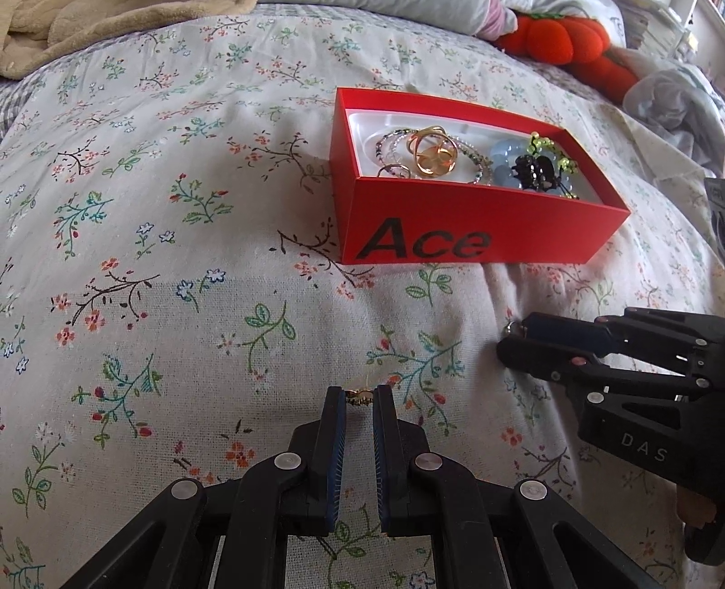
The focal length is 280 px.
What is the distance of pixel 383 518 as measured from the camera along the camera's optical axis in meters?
0.07

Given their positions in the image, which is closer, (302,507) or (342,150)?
(302,507)

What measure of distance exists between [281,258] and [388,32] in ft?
1.30

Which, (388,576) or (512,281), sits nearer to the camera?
(388,576)

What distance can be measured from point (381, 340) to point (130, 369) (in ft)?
0.37

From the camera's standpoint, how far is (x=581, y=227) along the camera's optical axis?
0.550 ft

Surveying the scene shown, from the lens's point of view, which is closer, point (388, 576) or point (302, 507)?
point (302, 507)

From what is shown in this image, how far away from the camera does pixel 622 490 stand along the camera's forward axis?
0.11 m

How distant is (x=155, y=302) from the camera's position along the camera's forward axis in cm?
13.0

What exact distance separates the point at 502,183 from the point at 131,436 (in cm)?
21.8

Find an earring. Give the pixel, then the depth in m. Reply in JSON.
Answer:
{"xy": [359, 395], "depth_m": 0.126}

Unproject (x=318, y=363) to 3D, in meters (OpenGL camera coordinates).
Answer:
(-0.019, -0.024, -0.138)

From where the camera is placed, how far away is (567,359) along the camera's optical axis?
0.13 metres

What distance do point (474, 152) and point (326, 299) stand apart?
5.18 inches

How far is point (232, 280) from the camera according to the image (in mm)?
145

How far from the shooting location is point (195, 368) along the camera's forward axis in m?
0.12

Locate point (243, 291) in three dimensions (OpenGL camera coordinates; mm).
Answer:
(-54, 6, -144)

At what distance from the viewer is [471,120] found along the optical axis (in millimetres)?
195
